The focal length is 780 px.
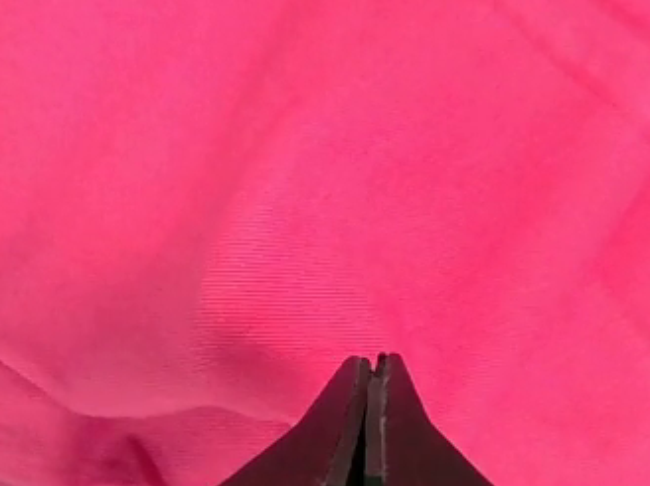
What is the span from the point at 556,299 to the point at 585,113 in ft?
0.196

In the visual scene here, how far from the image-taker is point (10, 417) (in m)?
0.288

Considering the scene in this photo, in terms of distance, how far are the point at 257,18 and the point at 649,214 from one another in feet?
0.490

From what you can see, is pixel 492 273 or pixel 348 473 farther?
pixel 492 273

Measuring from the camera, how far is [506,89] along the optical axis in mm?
242

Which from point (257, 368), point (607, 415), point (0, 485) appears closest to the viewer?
point (257, 368)

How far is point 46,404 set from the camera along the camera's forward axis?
286 millimetres

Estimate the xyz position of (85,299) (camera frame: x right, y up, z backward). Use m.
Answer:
(-0.085, -0.020, -0.287)

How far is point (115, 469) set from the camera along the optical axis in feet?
0.968

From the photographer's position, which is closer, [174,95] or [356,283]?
[356,283]

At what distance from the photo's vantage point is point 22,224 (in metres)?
0.305

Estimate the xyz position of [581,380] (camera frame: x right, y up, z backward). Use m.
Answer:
(0.091, -0.049, -0.268)

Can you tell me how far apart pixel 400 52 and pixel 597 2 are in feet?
0.211

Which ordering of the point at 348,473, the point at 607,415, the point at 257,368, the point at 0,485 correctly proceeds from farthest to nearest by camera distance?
1. the point at 0,485
2. the point at 607,415
3. the point at 257,368
4. the point at 348,473

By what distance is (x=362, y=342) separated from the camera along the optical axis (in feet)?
0.791

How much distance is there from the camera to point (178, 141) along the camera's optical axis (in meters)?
0.284

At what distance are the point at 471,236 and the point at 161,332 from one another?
0.101 metres

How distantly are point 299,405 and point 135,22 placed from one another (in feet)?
0.510

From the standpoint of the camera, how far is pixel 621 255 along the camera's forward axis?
260mm

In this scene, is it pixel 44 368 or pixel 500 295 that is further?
pixel 44 368

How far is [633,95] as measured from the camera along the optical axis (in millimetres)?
234

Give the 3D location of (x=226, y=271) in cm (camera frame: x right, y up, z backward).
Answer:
(-2.8, -0.8, -22.9)

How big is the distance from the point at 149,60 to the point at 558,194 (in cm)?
15.4
